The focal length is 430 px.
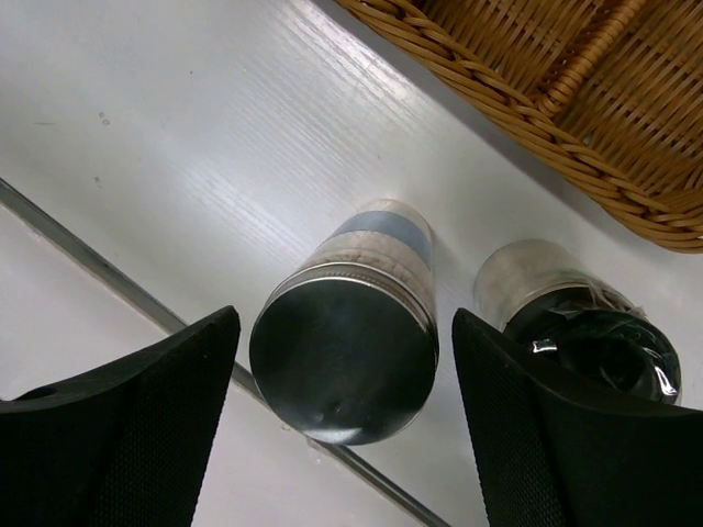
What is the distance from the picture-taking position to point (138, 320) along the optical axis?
306 mm

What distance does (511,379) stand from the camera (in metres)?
0.09

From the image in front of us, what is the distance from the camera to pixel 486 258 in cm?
26.1

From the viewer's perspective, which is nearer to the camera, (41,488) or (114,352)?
(41,488)

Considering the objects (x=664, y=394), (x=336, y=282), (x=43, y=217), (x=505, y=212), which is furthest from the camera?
(x=43, y=217)

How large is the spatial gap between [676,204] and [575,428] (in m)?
0.20

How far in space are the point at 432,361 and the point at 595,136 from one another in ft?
0.57

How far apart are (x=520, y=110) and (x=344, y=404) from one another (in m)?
0.14

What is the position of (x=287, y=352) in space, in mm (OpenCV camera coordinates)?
(-22, 28, 129)

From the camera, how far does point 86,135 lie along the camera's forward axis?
27.8cm

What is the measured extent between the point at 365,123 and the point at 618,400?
0.21 metres

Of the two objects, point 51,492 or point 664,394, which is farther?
point 664,394

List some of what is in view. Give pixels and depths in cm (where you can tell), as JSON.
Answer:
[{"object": "worktop", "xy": [165, 143], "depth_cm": 27.2}, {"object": "blue-band jar", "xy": [343, 368]}]

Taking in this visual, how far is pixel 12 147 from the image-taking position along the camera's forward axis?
0.29m

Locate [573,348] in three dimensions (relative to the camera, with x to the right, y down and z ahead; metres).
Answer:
(0.076, 0.031, 0.153)

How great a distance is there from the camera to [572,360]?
153 mm

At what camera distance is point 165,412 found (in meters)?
0.10

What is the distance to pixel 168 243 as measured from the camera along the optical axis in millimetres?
290
